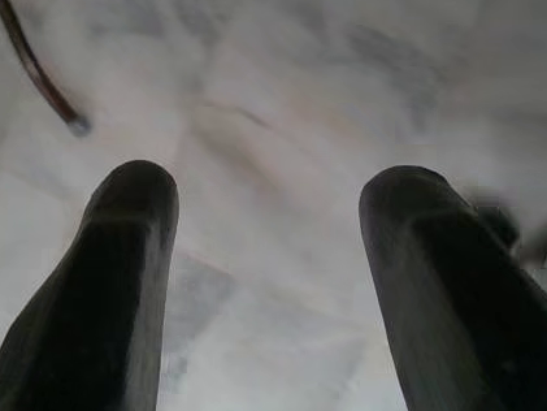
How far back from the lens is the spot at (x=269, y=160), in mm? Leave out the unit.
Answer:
651
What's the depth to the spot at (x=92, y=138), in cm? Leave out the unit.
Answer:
71.6
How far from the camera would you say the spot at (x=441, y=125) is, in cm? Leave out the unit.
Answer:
61.6
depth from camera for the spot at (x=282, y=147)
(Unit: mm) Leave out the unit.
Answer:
649
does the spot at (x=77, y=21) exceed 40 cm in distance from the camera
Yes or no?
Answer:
yes
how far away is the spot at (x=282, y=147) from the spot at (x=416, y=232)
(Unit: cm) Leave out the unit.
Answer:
57.2
